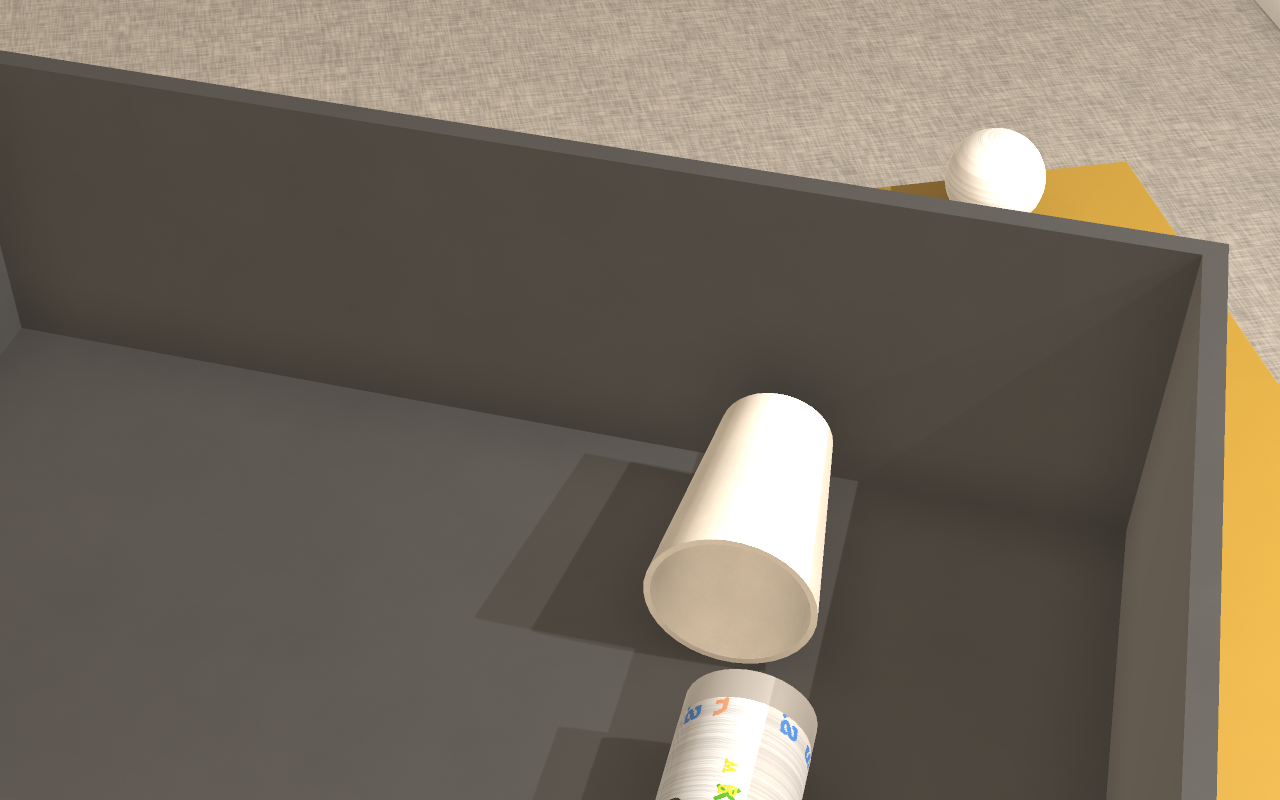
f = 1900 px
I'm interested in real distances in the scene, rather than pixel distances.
Measured point to point, the spot at pixel (232, 71) and the spot at pixel (754, 172) are 189 cm apart.
The spot at pixel (1199, 11) is at a depth of 276 cm.
Between the cup at (756, 511) and the ball at (996, 171), the one closer to the camera is the cup.
The camera's distance to the spot at pixel (536, 750) comes out to 81 cm.
In the comparison between the spot at pixel (468, 113) and the spot at pixel (164, 178), the closer to the camera is the spot at pixel (164, 178).
The estimated depth of the spot at pixel (543, 261) from the camera is 89 cm.
From where the picture was taken, the spot at pixel (232, 71) is about 259 cm away.
In camera coordinates, the spot at pixel (754, 172) has a depth of 84 cm.
